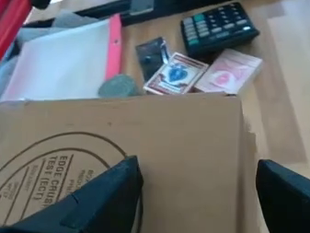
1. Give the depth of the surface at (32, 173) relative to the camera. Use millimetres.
130 millimetres.
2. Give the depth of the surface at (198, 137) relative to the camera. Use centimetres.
About 11.9 centimetres from the camera.
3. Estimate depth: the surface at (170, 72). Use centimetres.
49.5 centimetres, roughly.
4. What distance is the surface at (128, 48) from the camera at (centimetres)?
About 59.4 centimetres.
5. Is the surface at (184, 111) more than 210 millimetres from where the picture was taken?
no
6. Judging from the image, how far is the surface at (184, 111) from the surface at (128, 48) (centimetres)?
My estimate is 48.9 centimetres.
